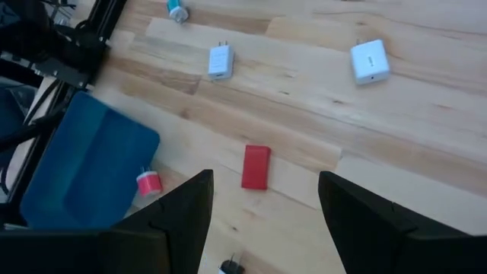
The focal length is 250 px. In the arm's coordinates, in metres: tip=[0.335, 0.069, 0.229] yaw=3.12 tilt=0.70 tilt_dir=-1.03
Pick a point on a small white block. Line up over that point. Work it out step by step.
Small white block: pixel (369, 57)
Going straight down, the gripper lands at: (327, 189)
Offset right in the picture ≈ 0.066 m
Offset up in the picture ≈ 0.162 m
Picture right, in the arm's axes = (cos(yaw), sin(yaw)) = (cos(3.12), sin(3.12)) = (-1.000, 0.022)
Picture up, in the arm's axes = (-sin(yaw), cos(yaw)) = (-0.022, -1.000)
Move = offset right × picture right + offset up × picture up = 0.066 × (-1.000, 0.022) + 0.162 × (-0.022, -1.000) = (-0.070, -0.161) m
Target = tip + move = (0.335, 0.069) + (-0.070, -0.161) = (0.265, -0.092) m
Distance to move = √((-0.070)² + (-0.161)²) = 0.176 m
Lined up already (within 0.02 m)? 0.176 ≥ 0.02, so no
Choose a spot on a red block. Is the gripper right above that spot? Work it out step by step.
Red block: pixel (257, 152)
Going straight down, the gripper lands at: (327, 189)
Offset right in the picture ≈ -0.091 m
Offset up in the picture ≈ 0.052 m
Picture right, in the arm's axes = (cos(yaw), sin(yaw)) = (cos(3.12), sin(3.12)) = (-1.000, 0.022)
Picture up, in the arm's axes = (-sin(yaw), cos(yaw)) = (-0.022, -1.000)
Move = offset right × picture right + offset up × picture up = -0.091 × (-1.000, 0.022) + 0.052 × (-0.022, -1.000) = (0.090, -0.054) m
Target = tip + move = (0.335, 0.069) + (0.090, -0.054) = (0.425, 0.015) m
Distance to move = √(0.090² + (-0.054)²) = 0.105 m
Lined up (within 0.02 m)? 0.105 ≥ 0.02, so no
